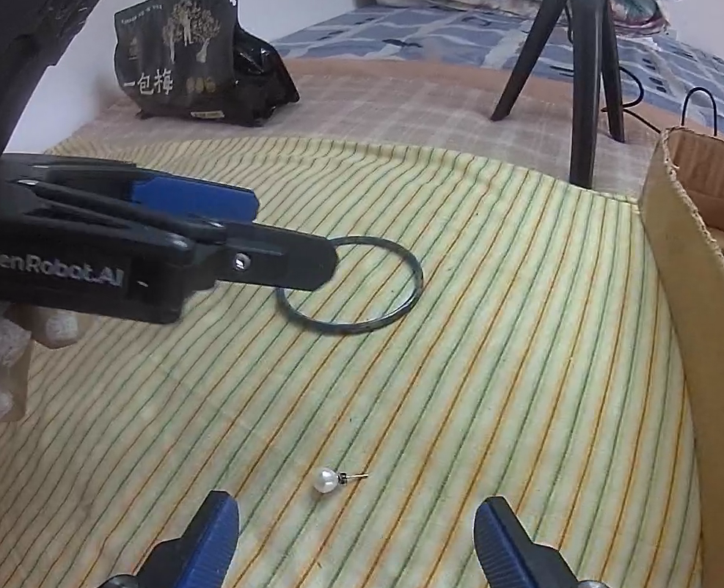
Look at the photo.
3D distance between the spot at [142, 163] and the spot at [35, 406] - 9.8 inches.
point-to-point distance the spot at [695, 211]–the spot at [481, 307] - 4.3 inches.
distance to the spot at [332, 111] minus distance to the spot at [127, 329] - 7.0 inches.
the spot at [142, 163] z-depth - 14.2 inches.
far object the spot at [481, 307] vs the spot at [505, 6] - The spot at [505, 6].
